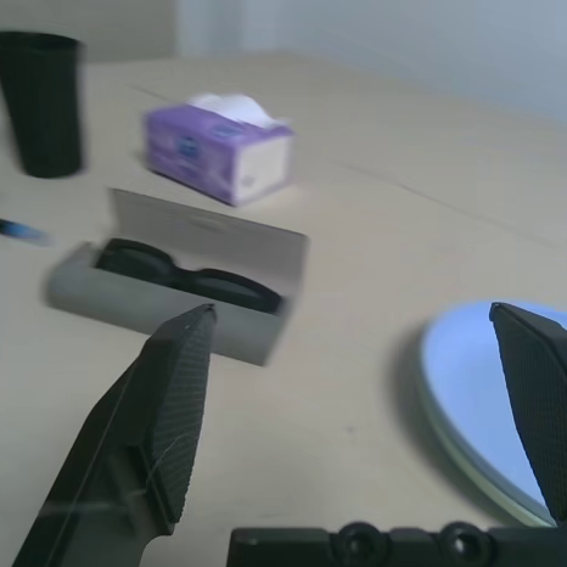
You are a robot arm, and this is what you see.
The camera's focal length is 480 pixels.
Turn the picture a quarter turn counterclockwise: would the black cup be above or below the soft tissue wad?
Options: below | above
below
If a hook dragged the black cup horizontally until it reached the nearer side edge of the picture, would it move right or left?
Options: right | left
left
